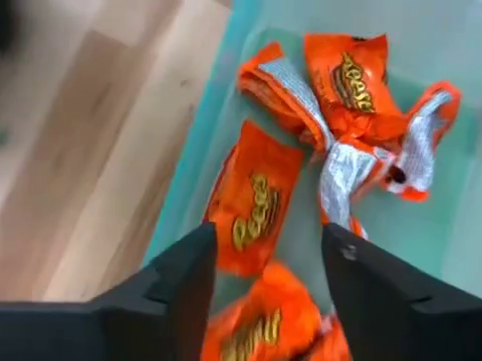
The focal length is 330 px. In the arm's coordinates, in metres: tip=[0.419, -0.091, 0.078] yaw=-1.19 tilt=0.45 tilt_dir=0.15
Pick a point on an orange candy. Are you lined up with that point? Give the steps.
Orange candy: pixel (251, 201)
Where the gripper would land: (250, 231)
Gap right in the picture ~ 0.000 m
Gap up in the picture ~ 0.016 m
Picture right, in the arm's axes = (cos(yaw), sin(yaw)) = (cos(-1.19), sin(-1.19)) = (0.372, -0.928)
Picture up, in the arm's axes = (-sin(yaw), cos(yaw)) = (0.928, 0.372)
Move = gap right * picture right + gap up * picture up = 0.000 * (0.372, -0.928) + 0.016 * (0.928, 0.372) = (0.015, 0.006) m
Target = tip + move = (0.419, -0.091) + (0.015, 0.006) = (0.434, -0.085) m
Length of the move = sqrt(0.015**2 + 0.006**2) = 0.016 m
Lined up (within 0.02 m)? 0.016 < 0.02, so yes
